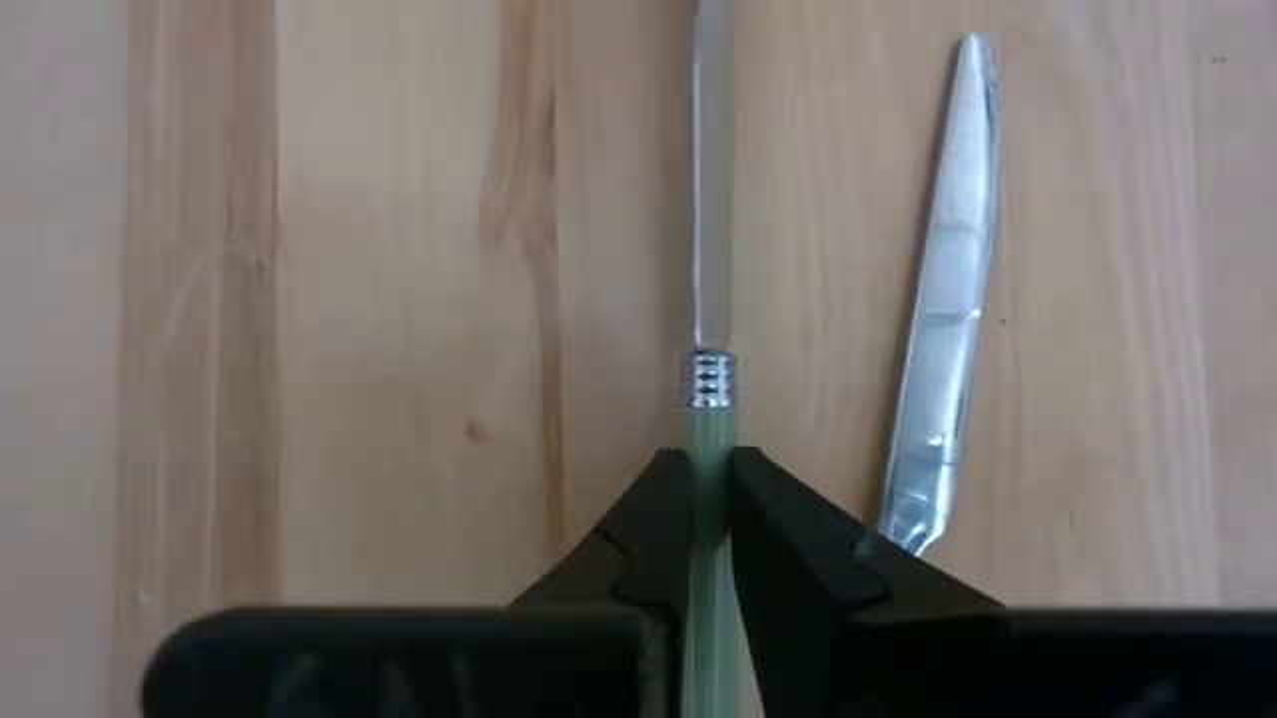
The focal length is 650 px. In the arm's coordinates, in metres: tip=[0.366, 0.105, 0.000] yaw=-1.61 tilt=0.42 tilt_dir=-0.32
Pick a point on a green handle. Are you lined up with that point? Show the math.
Green handle: pixel (703, 429)
Going straight down, the gripper lands at: (690, 464)
Error right in the image ≈ 0.001 m
Error up in the image ≈ 0.007 m
Image right, in the arm's axes = (cos(yaw), sin(yaw)) = (cos(-1.61), sin(-1.61)) = (-0.039, -0.999)
Image up, in the arm's axes = (-sin(yaw), cos(yaw)) = (0.999, -0.039)
Move = error right × image right + error up × image up = 0.001 × (-0.039, -0.999) + 0.007 × (0.999, -0.039) = (0.007, -0.001) m
New position = tip + move = (0.366, 0.105) + (0.007, -0.001) = (0.373, 0.104) m
Length of the move = √(0.007² + (-0.001)²) = 0.007 m
Lined up (within 0.02 m)? 0.007 < 0.02, so yes
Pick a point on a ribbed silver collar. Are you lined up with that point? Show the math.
Ribbed silver collar: pixel (711, 375)
Going straight down, the gripper lands at: (690, 464)
Error right in the image ≈ 0.002 m
Error up in the image ≈ 0.017 m
Image right, in the arm's axes = (cos(yaw), sin(yaw)) = (cos(-1.61), sin(-1.61)) = (-0.039, -0.999)
Image up, in the arm's axes = (-sin(yaw), cos(yaw)) = (0.999, -0.039)
Move = error right × image right + error up × image up = 0.002 × (-0.039, -0.999) + 0.017 × (0.999, -0.039) = (0.017, -0.003) m
New position = tip + move = (0.366, 0.105) + (0.017, -0.003) = (0.383, 0.102) m
Length of the move = √(0.017² + (-0.003)²) = 0.017 m
Lined up (within 0.02 m)? 0.017 < 0.02, so yes
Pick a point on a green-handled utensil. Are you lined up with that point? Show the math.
Green-handled utensil: pixel (699, 240)
Going straight down, the gripper lands at: (690, 464)
Error right in the image ≈ 0.001 m
Error up in the image ≈ 0.042 m
Image right, in the arm's axes = (cos(yaw), sin(yaw)) = (cos(-1.61), sin(-1.61)) = (-0.039, -0.999)
Image up, in the arm's axes = (-sin(yaw), cos(yaw)) = (0.999, -0.039)
Move = error right × image right + error up × image up = 0.001 × (-0.039, -0.999) + 0.042 × (0.999, -0.039) = (0.042, -0.003) m
New position = tip + move = (0.366, 0.105) + (0.042, -0.003) = (0.408, 0.102) m
Length of the move = √(0.042² + (-0.003)²) = 0.042 m
Lined up (within 0.02 m)? 0.042 ≥ 0.02, so no
